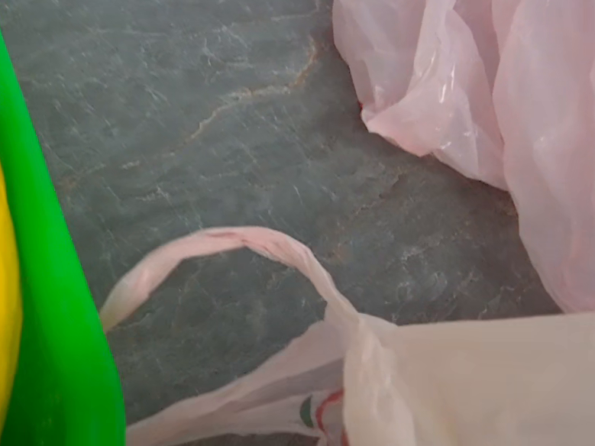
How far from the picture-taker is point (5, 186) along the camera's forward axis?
0.182 metres

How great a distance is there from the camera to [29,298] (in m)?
0.171

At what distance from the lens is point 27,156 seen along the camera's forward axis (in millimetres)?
194

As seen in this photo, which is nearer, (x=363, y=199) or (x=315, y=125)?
(x=363, y=199)

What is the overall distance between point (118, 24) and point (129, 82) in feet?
0.206

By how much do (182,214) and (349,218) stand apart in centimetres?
12.1

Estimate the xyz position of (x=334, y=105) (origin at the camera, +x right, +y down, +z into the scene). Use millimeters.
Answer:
(30, -91, 445)

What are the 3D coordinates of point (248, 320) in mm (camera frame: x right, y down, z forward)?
(-30, 56, 306)

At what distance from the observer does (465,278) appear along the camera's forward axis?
1.256ft

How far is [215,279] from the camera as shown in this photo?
314mm

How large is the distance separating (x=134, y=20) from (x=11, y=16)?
0.091m

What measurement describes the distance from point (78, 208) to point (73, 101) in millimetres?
87

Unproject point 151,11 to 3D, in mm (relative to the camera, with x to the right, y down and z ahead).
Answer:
(-123, -164, 436)

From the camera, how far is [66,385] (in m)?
0.156

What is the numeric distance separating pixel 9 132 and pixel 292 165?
221mm

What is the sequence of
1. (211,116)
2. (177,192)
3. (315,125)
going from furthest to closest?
(315,125)
(211,116)
(177,192)

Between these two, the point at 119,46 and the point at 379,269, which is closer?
the point at 379,269

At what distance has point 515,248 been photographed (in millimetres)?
420

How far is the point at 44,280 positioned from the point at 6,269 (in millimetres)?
12

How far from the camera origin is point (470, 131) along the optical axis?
0.392 metres

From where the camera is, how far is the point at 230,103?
40.6 cm

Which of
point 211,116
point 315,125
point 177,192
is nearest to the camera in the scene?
point 177,192

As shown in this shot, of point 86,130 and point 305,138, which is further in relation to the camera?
point 305,138
